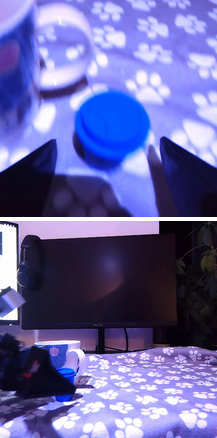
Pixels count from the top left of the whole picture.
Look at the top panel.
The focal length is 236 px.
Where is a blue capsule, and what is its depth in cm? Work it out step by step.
Position in the image: (112, 128)
Opposite edges: (79, 138), (147, 115)
Span in the image = sqrt((147 - 79)^2 + (138 - 115)^2) = 72 px
Physical span ≈ 3.5 cm
Depth = focal length * physical span / span in the image = 236 * 3.5 / 72 = 11.5 cm
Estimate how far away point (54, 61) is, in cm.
18.5
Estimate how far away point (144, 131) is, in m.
0.111
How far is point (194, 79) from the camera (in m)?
0.190
